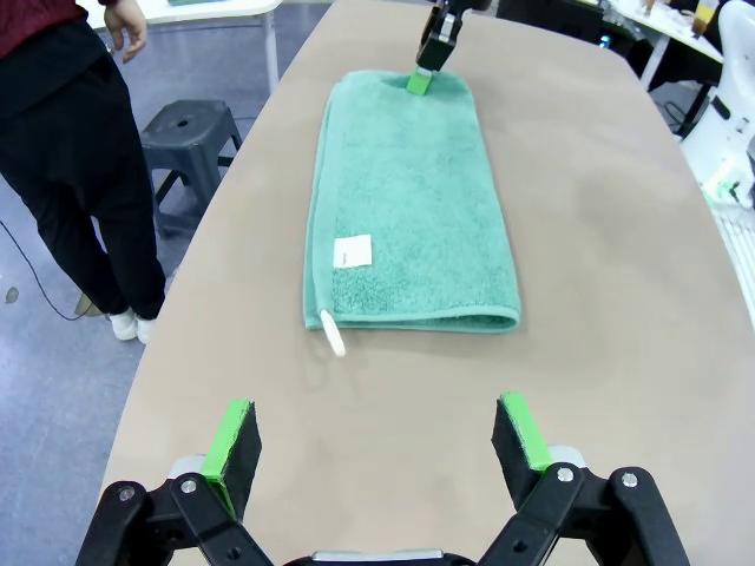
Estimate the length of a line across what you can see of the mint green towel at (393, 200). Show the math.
Physical size ≈ 17.1 cm
Edge pixels: (311, 199), (497, 203)
Apparent size = √((497 − 311)² + (203 − 199)²) = 186 px
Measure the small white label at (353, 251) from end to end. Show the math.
Physical size ≈ 3.0 cm
Edge pixels: (334, 251), (371, 251)
Apparent size = 371 − 334 = 37 px
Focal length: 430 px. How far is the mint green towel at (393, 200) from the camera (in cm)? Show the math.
Distance = focal length × physical size ÷ apparent size = 430 × 17.1 ÷ 186 = 39.5 cm
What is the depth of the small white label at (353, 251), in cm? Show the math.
Distance = focal length × physical size ÷ apparent size = 430 × 3.0 ÷ 37 = 34.9 cm
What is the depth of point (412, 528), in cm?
24.6
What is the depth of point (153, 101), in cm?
197.9
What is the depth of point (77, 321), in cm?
125.4
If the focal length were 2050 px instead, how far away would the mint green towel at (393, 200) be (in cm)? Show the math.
Distance = focal length × physical size ÷ apparent size = 2050 × 17.1 ÷ 186 = 188.5 cm
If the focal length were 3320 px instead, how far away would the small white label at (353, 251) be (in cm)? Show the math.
Distance = focal length × physical size ÷ apparent size = 3320 × 3.0 ÷ 37 = 269.2 cm
